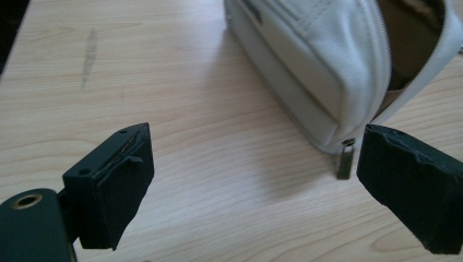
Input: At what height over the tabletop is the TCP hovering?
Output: 3.0 in
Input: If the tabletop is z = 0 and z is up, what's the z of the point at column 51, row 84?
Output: 0.0 in
